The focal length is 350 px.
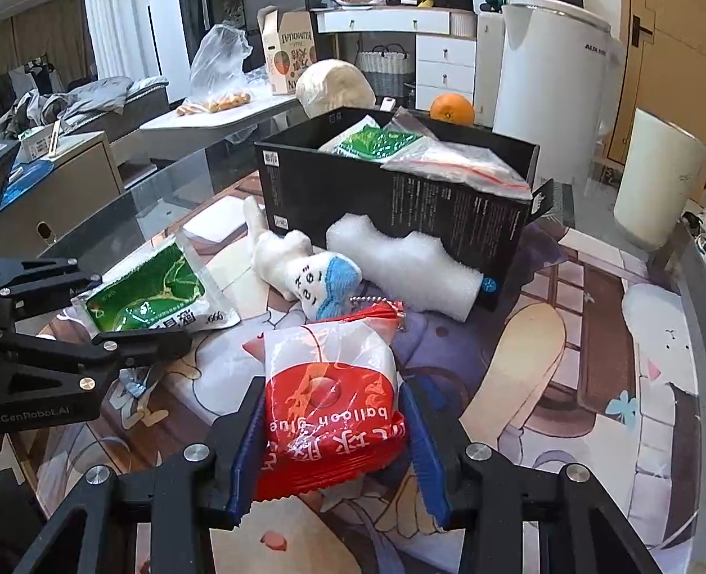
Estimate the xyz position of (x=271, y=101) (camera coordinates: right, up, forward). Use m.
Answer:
(-0.271, 0.638, 1.038)

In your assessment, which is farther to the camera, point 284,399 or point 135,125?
point 135,125

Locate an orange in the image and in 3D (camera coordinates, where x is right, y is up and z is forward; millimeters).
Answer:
(453, 110), at (138, 241, 413)

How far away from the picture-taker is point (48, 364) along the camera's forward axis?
10.4 centimetres

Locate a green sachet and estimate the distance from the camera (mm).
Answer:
(371, 144), 241 mm

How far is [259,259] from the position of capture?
204 millimetres

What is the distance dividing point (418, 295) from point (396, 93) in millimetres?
2098

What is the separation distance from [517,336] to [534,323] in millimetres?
18

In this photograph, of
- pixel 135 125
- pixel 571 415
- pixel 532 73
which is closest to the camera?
pixel 571 415

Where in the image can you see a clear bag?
(455, 166)

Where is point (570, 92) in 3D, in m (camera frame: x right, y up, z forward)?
(0.245, 0.219, 0.284)

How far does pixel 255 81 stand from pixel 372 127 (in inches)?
45.55

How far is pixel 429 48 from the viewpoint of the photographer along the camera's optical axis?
155.7cm

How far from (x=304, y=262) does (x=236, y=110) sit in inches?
41.75

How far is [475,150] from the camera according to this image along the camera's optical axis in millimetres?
198

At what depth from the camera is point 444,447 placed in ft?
0.258

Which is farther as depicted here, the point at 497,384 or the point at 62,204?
the point at 62,204

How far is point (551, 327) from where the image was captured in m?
0.186

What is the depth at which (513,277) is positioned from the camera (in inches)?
8.64

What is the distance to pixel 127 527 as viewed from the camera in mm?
54
